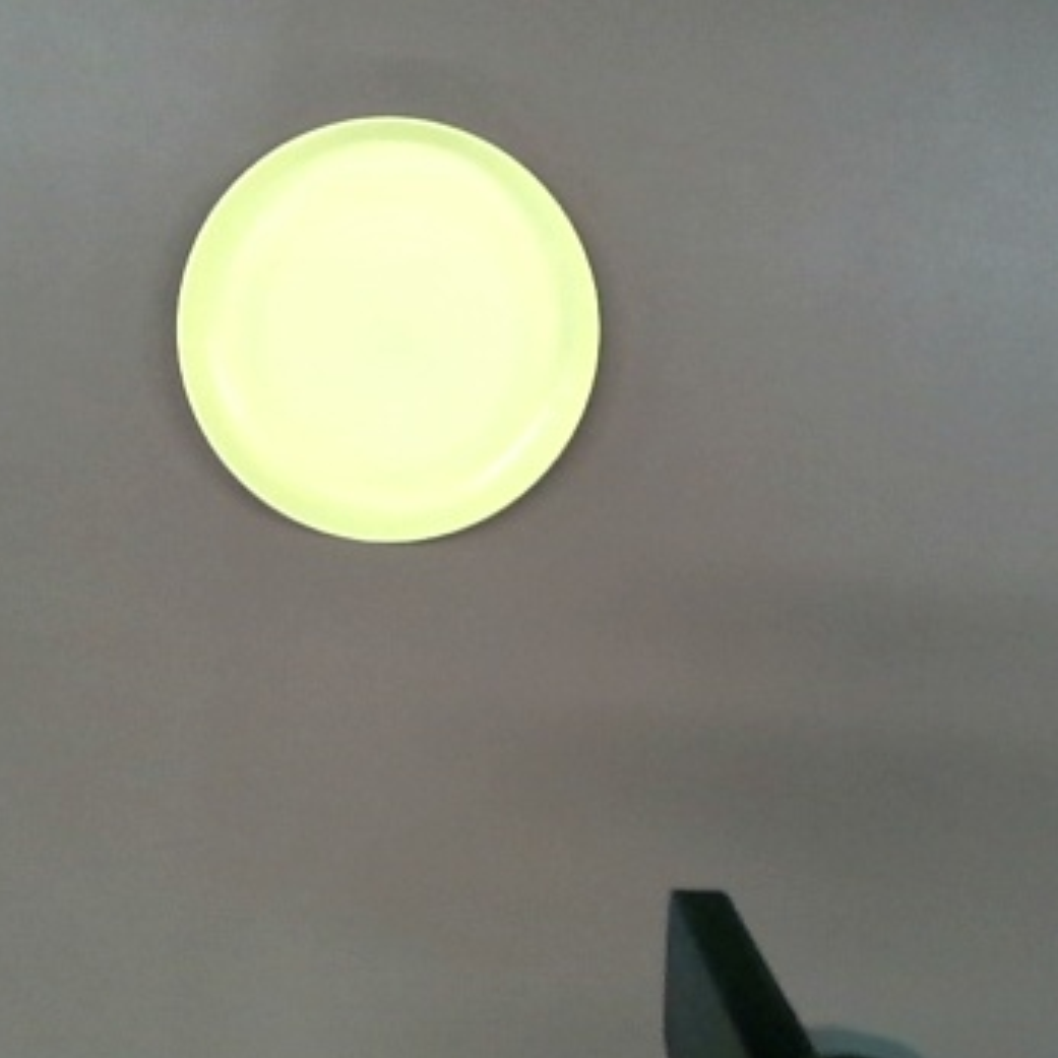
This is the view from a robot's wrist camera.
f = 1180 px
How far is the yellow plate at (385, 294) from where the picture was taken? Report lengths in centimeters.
52.5cm.

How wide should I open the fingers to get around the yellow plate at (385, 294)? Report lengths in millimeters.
186mm.

